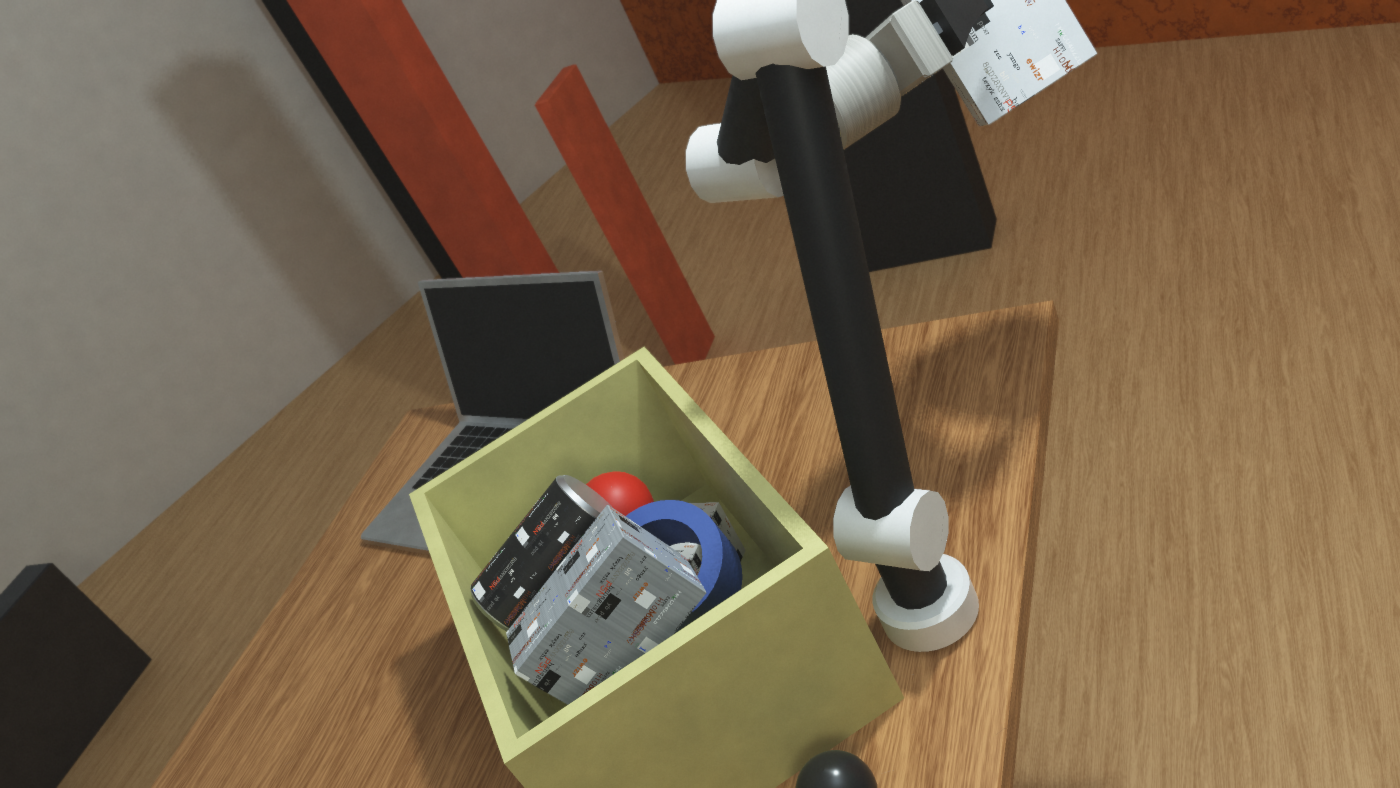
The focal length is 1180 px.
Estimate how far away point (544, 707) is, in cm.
99.1
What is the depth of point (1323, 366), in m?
2.185
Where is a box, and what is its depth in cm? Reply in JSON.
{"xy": [602, 608], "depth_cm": 83.9}
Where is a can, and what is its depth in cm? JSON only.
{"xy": [535, 549], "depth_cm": 92.5}
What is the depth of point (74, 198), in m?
3.447
